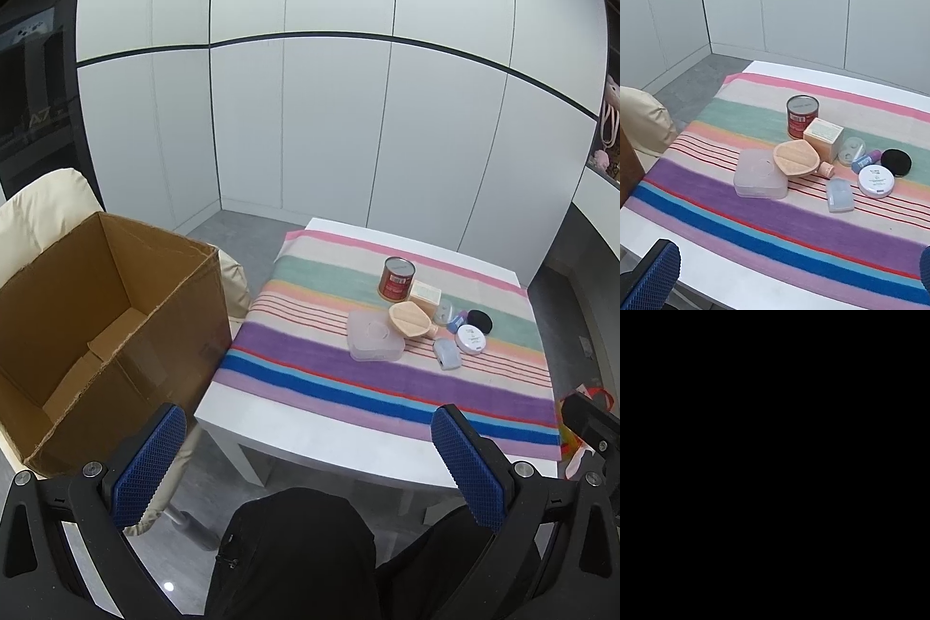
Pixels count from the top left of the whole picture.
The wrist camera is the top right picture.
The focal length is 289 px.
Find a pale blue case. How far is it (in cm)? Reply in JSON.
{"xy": [840, 195], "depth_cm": 41.5}
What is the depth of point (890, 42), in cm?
117.6
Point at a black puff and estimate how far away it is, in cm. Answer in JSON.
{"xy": [896, 162], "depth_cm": 46.0}
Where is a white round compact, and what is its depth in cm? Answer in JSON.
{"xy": [875, 181], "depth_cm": 42.9}
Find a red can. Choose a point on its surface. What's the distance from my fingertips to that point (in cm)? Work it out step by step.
Where the fingertips would meet: pixel (800, 240), depth ~ 12.9 cm
Red can: pixel (802, 116), depth ~ 47.3 cm
Ahead = object depth - fingertip depth = 47.3 - 12.9 = 34.4 cm
Right of the fingertips ~ 0.7 cm
Down from the fingertips ~ -10.9 cm
Straight-line distance = sqrt(ahead**2 + right**2 + down**2) = sqrt(34.4**2 + 0.7**2 + (-10.9)**2) = 36.1 cm
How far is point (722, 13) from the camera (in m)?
1.484
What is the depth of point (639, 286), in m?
0.074
